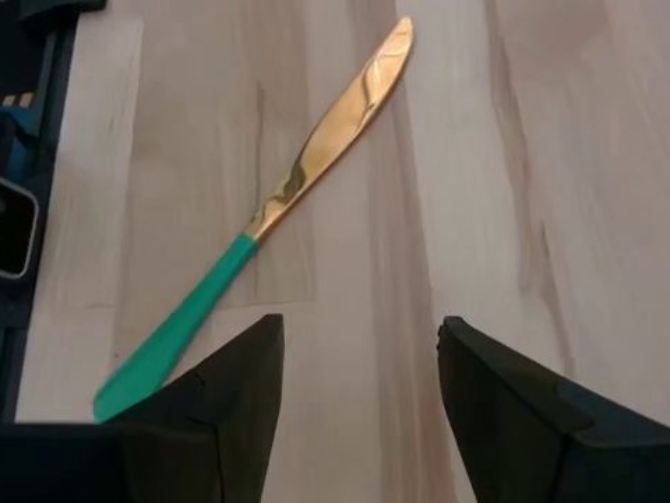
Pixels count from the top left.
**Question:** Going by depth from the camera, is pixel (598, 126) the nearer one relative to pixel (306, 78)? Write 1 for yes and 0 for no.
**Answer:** 1

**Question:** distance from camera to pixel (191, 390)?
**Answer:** 6.5 cm.

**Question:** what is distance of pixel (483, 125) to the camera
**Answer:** 20.3 cm.

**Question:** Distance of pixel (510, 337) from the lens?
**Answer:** 17.4 cm.

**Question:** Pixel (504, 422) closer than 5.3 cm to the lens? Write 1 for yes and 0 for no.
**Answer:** 0

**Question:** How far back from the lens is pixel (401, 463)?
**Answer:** 16.7 cm.

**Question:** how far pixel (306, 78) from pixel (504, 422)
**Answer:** 19.6 cm.

